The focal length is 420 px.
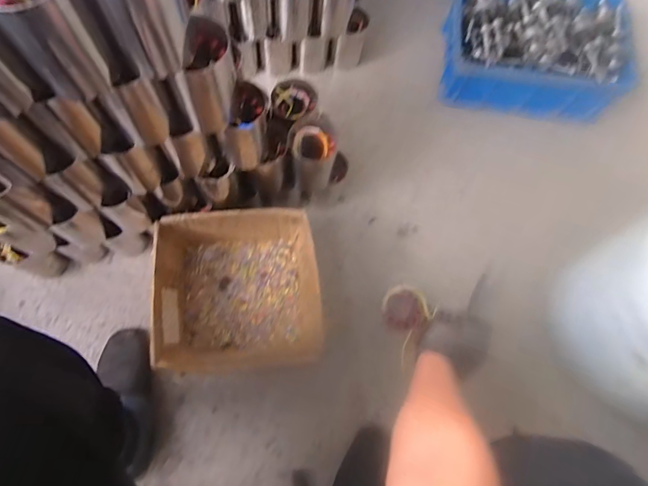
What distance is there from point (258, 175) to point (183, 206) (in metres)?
0.169

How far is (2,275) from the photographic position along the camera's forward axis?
0.841m

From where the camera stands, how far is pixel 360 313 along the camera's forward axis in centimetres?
88.4

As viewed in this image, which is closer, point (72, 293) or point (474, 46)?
point (72, 293)

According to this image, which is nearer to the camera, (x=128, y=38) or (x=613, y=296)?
(x=128, y=38)

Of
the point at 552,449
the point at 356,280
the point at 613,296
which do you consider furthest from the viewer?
the point at 356,280

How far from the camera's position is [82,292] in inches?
33.68

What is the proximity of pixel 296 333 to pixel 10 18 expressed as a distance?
2.262 ft

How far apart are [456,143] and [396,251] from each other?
308mm

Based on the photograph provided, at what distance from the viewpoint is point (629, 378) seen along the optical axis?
2.300ft

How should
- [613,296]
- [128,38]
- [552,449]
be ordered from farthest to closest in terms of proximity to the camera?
[613,296] > [552,449] > [128,38]

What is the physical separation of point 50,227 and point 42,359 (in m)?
0.308

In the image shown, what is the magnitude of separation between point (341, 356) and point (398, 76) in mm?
823

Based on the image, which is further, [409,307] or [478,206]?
[478,206]

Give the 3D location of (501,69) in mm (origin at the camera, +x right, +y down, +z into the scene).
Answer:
(394, -394, 971)

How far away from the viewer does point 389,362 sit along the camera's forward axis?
85.5 cm

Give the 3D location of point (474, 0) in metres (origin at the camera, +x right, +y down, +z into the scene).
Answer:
(0.345, -0.565, 0.984)

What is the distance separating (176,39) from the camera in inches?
17.39

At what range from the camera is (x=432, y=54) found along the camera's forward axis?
3.835 ft

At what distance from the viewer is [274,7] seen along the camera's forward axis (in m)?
0.888

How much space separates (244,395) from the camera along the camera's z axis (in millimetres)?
835

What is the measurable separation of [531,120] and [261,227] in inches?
27.87

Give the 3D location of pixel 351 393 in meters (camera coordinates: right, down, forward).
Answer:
(0.048, 0.285, 0.837)
